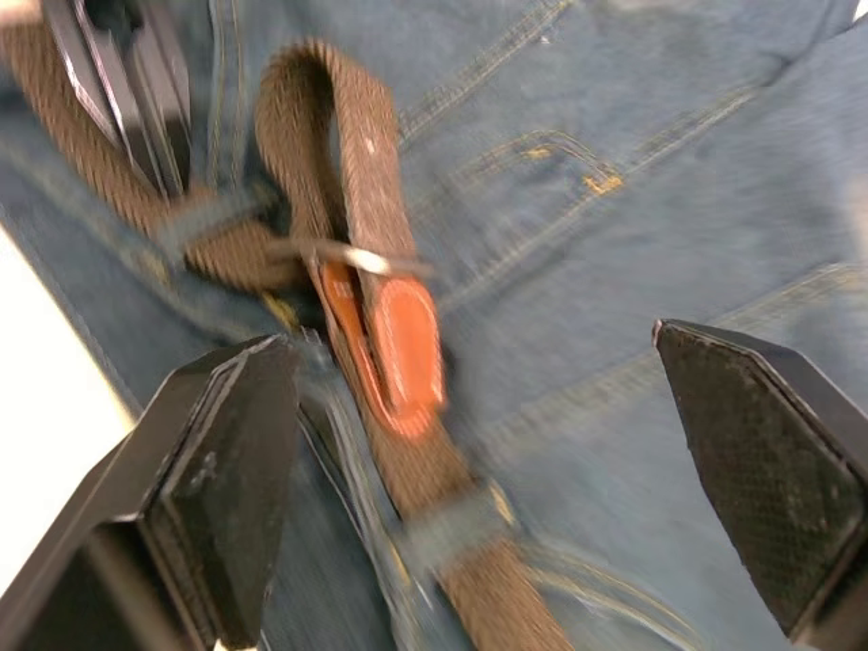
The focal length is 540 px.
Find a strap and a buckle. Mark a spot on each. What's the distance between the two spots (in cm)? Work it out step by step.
Strap: pixel (303, 84), depth ~ 16.9 cm
Buckle: pixel (118, 46), depth ~ 17.3 cm
Gap across the image ~ 6.3 cm
Depth gap = 17.3 - 16.9 = 0.4 cm
Total distance = sqrt(gap across the image**2 + depth gap**2) = sqrt(6.3**2 + 0.4**2) = 6.3 cm
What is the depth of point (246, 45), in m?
0.23
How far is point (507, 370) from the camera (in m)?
0.20
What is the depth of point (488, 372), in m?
0.20
